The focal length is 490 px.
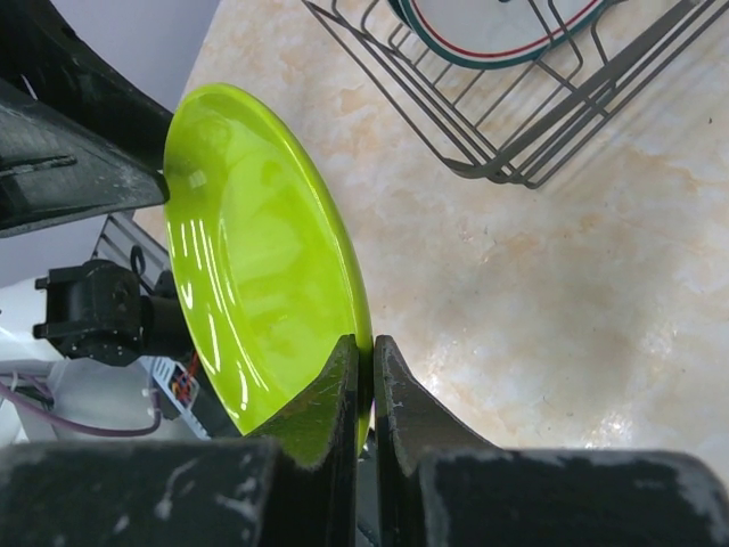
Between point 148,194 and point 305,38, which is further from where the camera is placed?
point 305,38

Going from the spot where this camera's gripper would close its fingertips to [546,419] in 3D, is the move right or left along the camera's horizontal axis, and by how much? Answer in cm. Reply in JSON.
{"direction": "right", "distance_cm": 11.5}

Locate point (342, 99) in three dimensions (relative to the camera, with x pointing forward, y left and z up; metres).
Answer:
(0.484, 0.022, 0.170)

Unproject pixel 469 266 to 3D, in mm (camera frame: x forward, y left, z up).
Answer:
(364, -78, 5)

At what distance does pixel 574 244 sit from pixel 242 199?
0.731 feet

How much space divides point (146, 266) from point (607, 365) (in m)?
0.57

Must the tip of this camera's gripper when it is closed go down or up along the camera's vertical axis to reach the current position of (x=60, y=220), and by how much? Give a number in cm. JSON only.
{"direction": "up", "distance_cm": 4.3}

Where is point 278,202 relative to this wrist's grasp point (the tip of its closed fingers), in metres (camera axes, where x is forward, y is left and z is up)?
(0.030, 0.033, 0.047)

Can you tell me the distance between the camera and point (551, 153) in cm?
33.9

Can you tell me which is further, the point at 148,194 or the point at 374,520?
the point at 148,194

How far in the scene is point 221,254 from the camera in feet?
0.73

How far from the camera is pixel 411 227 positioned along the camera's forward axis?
40.4 cm

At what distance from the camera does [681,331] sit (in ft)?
0.89

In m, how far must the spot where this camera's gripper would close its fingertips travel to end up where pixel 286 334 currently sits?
0.06

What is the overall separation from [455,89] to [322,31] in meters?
0.20

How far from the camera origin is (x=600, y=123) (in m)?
0.32

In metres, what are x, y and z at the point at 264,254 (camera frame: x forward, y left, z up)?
(0.198, 0.040, 0.007)

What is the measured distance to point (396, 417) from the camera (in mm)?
85

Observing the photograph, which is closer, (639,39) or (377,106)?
(639,39)

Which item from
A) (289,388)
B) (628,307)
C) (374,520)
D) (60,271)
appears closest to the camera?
(374,520)

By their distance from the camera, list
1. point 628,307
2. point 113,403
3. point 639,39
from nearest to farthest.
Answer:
point 639,39
point 628,307
point 113,403

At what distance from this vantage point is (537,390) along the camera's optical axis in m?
0.32

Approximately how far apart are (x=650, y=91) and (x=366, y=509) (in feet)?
1.03

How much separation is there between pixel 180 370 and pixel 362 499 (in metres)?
0.49

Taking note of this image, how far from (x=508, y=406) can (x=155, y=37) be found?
2.204 feet

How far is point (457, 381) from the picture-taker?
1.159ft

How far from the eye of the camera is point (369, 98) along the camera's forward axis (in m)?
0.46
